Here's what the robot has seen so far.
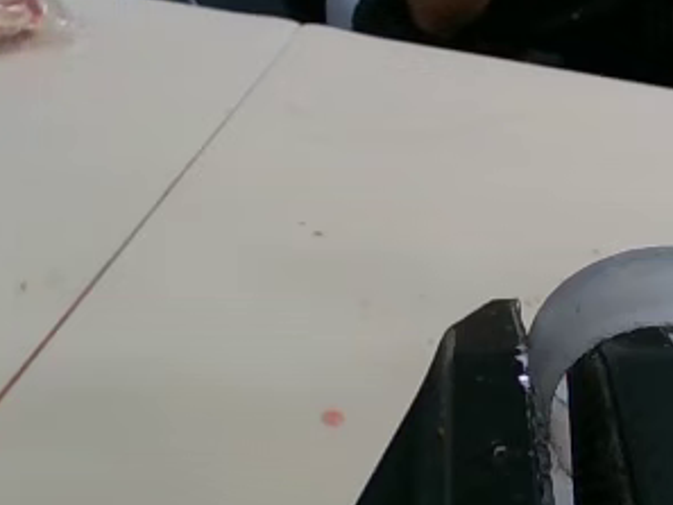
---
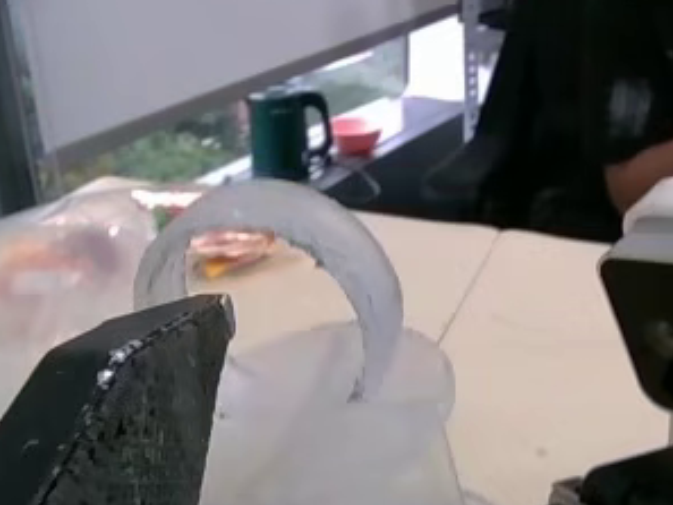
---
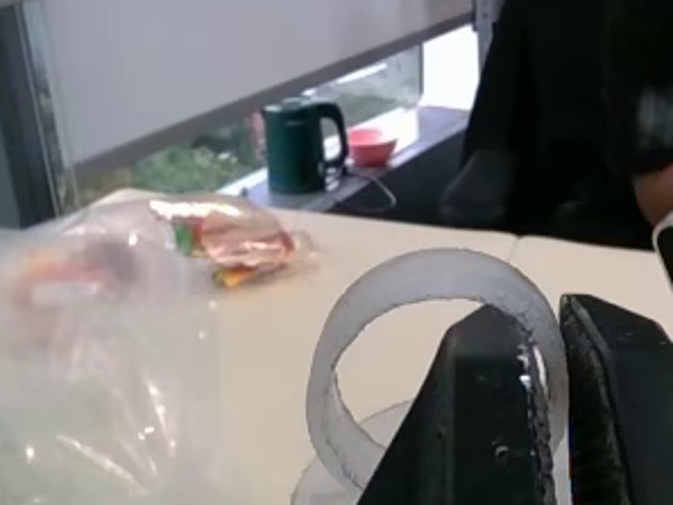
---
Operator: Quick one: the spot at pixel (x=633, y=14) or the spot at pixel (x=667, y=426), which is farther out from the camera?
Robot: the spot at pixel (x=633, y=14)
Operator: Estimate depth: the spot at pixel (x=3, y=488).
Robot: 42.3 cm
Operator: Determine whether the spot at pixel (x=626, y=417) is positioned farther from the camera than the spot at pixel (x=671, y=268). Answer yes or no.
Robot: no
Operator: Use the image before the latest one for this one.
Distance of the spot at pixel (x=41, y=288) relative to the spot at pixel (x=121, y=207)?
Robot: 16.9 cm
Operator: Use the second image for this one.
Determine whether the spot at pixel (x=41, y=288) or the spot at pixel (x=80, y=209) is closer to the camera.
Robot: the spot at pixel (x=41, y=288)
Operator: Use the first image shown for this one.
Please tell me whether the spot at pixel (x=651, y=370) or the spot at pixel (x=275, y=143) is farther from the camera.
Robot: the spot at pixel (x=275, y=143)
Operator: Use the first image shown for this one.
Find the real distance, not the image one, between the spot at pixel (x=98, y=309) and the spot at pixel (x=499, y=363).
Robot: 33.5 cm
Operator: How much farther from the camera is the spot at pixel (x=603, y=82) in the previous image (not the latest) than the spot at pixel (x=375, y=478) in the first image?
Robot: 93.0 cm
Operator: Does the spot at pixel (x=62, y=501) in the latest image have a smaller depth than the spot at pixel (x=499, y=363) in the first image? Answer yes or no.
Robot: no
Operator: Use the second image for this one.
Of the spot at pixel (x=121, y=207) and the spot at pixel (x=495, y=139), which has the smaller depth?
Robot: the spot at pixel (x=121, y=207)
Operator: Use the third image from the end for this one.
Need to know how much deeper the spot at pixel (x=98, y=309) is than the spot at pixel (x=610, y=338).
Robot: 31.3 cm
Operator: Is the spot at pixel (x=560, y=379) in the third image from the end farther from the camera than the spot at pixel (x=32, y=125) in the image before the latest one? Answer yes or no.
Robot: no
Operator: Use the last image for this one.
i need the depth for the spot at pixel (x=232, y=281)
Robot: 64.1 cm
